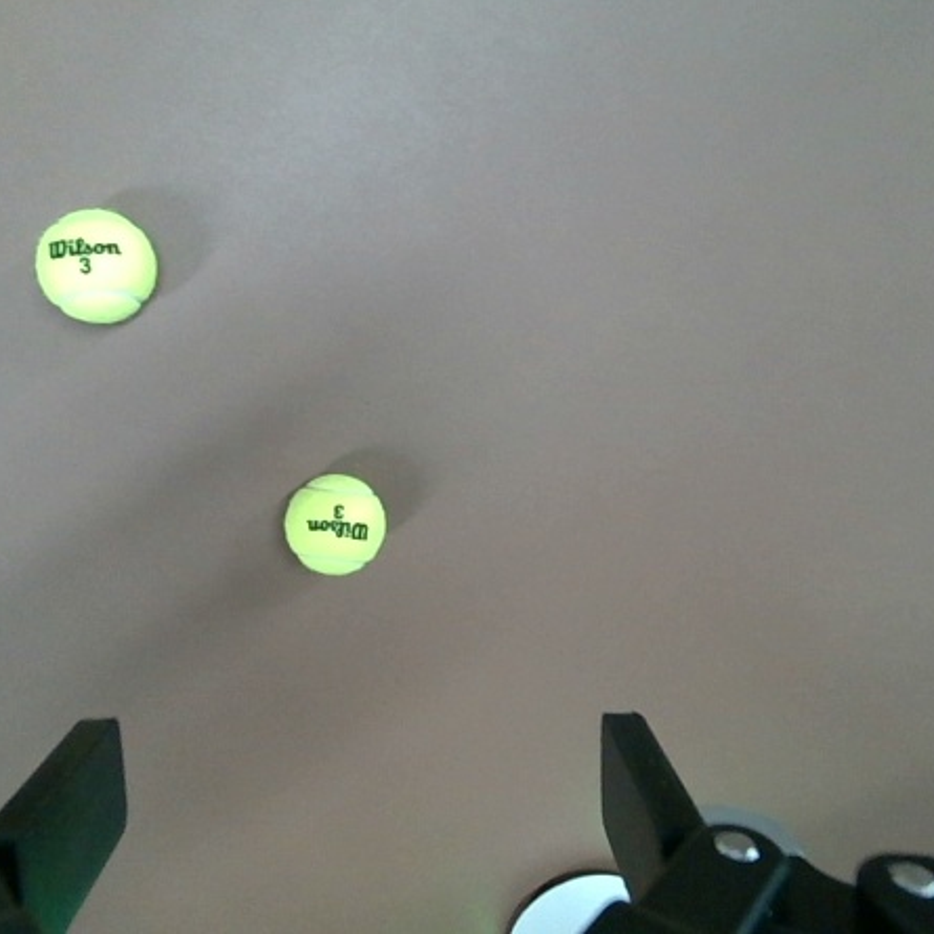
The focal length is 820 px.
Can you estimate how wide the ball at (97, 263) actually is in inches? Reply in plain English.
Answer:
The physical width of the ball at (97, 263) comes out to 2.7 inches.
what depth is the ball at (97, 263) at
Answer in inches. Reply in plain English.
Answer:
From the lens, the ball at (97, 263) is about 18.5 inches away.
